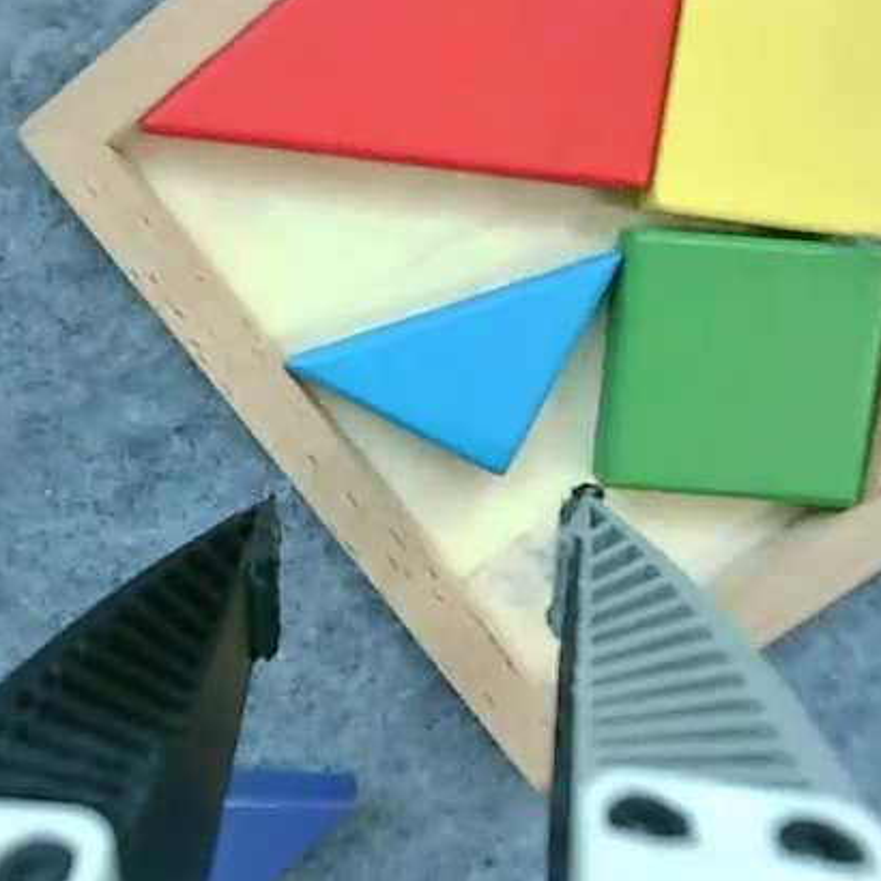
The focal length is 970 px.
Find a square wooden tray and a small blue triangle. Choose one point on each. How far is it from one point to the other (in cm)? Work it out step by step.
Square wooden tray: at (213, 368), depth ≈ 14.0 cm
Small blue triangle: at (478, 368), depth ≈ 13.2 cm
Gap across the image ≈ 3.7 cm
Depth gap = 14.0 − 13.2 = 0.8 cm
Total distance = √(gap across the image² + depth gap²) = √(3.7² + 0.8²) = 3.8 cm
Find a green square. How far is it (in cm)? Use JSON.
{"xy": [746, 368], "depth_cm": 12.8}
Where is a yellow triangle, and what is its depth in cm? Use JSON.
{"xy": [843, 48], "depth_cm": 12.1}
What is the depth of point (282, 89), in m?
0.127
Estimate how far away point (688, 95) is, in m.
0.123
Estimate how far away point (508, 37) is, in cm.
12.4
